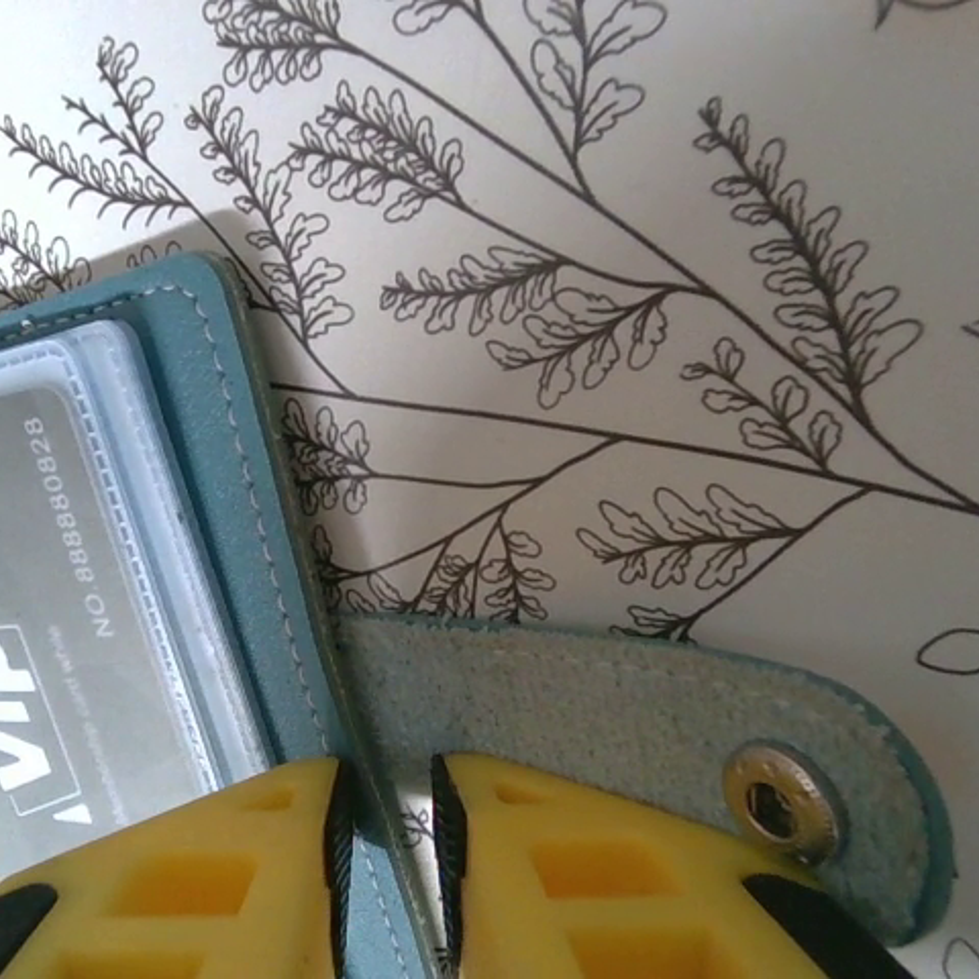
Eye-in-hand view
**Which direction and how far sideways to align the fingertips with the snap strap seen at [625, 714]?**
2.2 cm to the right

